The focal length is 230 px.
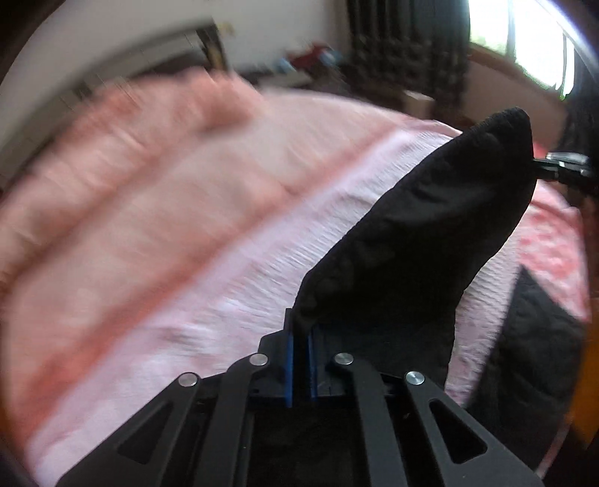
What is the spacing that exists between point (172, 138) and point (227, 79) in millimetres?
296

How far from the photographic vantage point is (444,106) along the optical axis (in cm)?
145.2

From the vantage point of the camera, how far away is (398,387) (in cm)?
6.3

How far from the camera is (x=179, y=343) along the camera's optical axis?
237 mm

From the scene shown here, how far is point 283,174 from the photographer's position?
409 mm

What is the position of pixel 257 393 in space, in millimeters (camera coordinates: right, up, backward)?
(-13, -43, -61)

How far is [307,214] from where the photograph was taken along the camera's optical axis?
332 millimetres

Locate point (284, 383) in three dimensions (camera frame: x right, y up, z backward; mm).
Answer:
(-5, -42, -66)

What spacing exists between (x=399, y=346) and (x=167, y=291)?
0.29 metres

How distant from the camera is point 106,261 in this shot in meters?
0.35

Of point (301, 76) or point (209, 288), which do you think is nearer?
point (209, 288)

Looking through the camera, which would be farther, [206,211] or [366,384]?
[206,211]

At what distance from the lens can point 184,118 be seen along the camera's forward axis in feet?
1.78

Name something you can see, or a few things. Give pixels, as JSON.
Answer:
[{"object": "pants", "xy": [431, 232]}]

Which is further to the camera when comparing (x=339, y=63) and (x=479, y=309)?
(x=339, y=63)

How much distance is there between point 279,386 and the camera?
0.07 metres

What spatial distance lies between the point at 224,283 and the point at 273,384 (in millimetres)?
234

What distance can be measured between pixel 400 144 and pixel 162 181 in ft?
1.90
